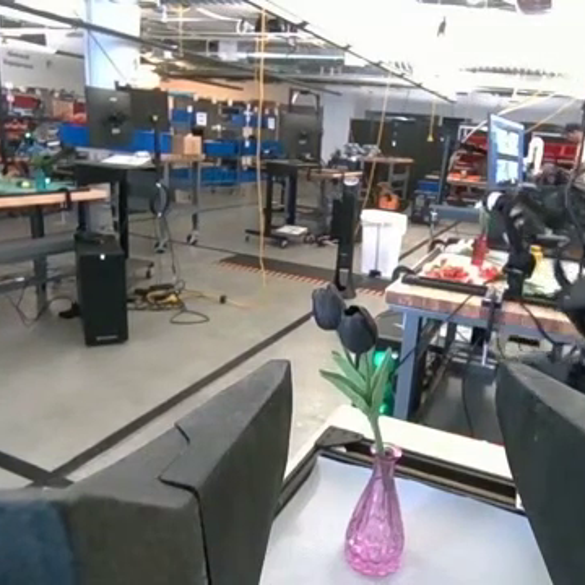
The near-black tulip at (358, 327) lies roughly 0.364 metres from the fingertips.
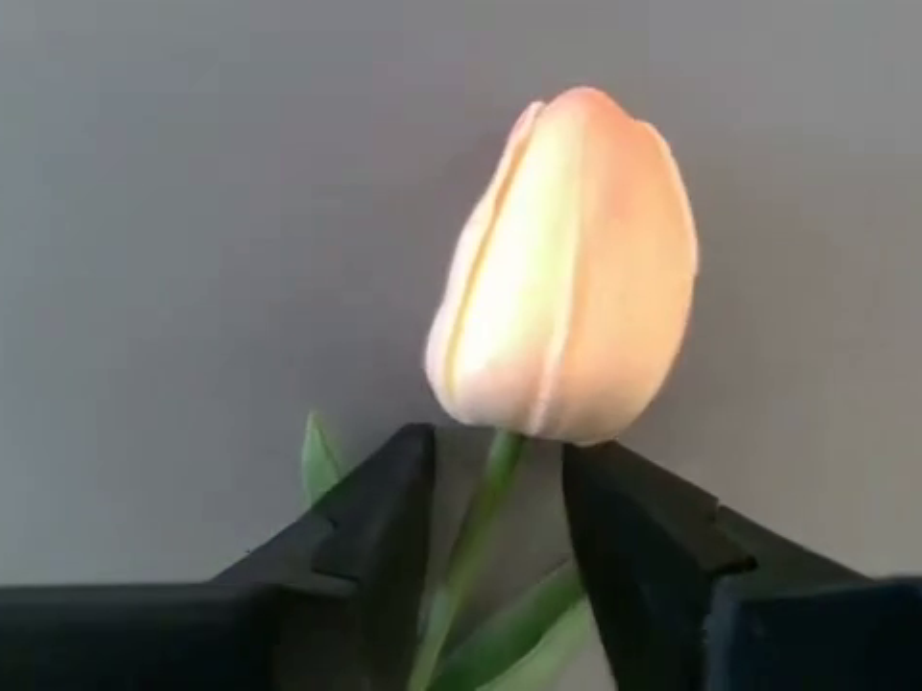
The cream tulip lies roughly 0.040 metres from the fingertips.
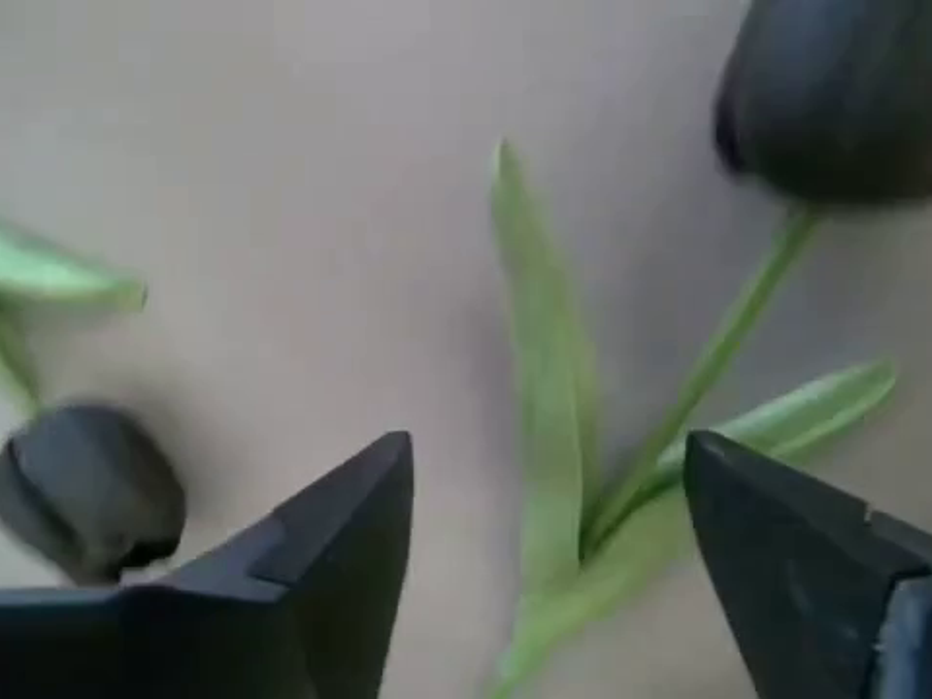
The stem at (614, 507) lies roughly 0.025 metres from the fingertips.
